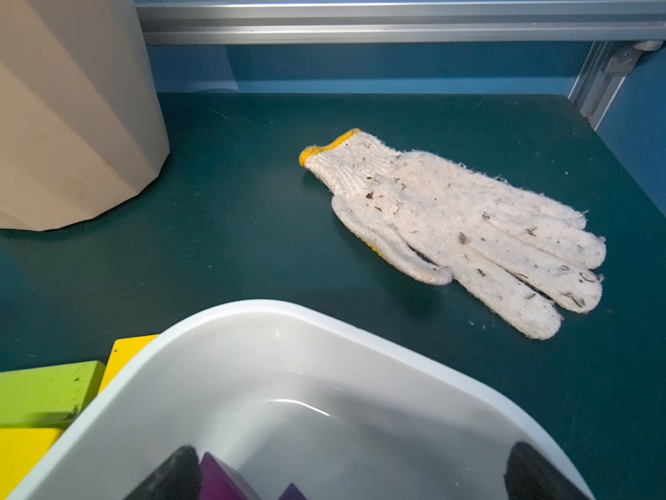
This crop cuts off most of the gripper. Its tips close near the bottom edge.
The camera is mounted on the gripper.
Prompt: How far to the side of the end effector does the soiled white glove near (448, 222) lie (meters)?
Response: 0.08 meters to the right

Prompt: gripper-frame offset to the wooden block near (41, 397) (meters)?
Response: 0.15 meters to the left, 0.03 meters down, 0.06 meters forward

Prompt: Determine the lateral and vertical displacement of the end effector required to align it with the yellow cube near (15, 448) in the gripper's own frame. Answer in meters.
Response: 0.14 meters to the left, 0.03 meters down

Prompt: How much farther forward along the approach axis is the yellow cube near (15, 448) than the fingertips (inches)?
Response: 1 inch

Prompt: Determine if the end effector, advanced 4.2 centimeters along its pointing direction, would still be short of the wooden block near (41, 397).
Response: Yes

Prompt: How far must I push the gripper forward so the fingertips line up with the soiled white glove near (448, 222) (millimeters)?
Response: 177 millimeters

